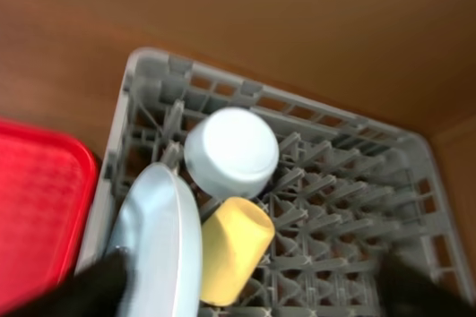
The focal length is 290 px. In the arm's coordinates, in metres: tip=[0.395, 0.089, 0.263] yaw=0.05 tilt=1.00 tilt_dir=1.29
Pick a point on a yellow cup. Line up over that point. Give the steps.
Yellow cup: pixel (238, 231)
Going straight down, the gripper lands at: (180, 281)
Error right in the image ≈ 0.062 m
Error up in the image ≈ 0.048 m
Image right, in the arm's axes = (cos(yaw), sin(yaw)) = (cos(0.05), sin(0.05)) = (0.999, 0.050)
Image up, in the arm's axes = (-sin(yaw), cos(yaw)) = (-0.050, 0.999)
Move = error right × image right + error up × image up = 0.062 × (0.999, 0.050) + 0.048 × (-0.050, 0.999) = (0.060, 0.051) m
Target = tip + move = (0.395, 0.089) + (0.060, 0.051) = (0.455, 0.140) m
Length of the move = √(0.060² + 0.051²) = 0.079 m
Lined up to begin with (within 0.02 m)? 0.079 ≥ 0.02, so no
